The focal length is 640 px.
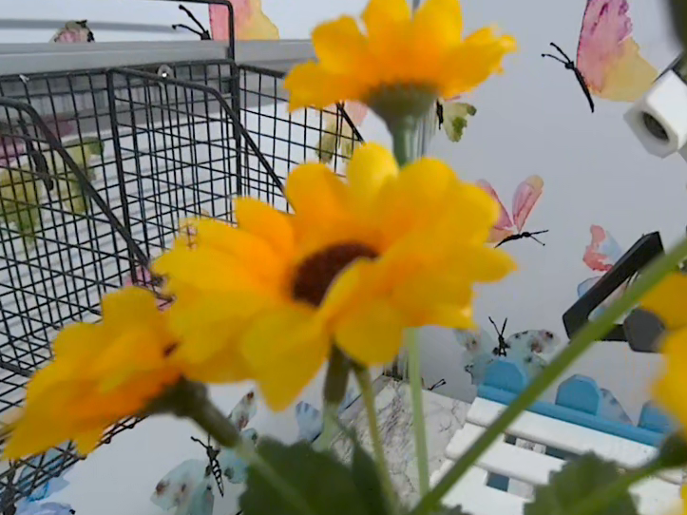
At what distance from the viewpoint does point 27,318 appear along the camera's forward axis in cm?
40.1

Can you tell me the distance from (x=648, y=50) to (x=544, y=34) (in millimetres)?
116

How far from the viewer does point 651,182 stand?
721mm

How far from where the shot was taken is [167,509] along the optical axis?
1.843 ft

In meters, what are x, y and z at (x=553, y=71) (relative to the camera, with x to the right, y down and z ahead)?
(0.247, -0.196, 0.751)

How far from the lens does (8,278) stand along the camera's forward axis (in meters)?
0.393

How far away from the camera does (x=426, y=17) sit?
102 mm

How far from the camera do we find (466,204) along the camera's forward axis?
0.073 meters

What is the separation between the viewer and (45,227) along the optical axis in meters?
0.414

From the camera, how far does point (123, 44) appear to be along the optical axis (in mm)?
444

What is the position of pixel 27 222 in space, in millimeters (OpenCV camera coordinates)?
(-177, -14, 403)

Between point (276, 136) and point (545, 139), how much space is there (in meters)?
0.344

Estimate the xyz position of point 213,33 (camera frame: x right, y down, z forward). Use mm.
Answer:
(-89, -147, 512)

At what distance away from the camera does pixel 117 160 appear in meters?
0.443
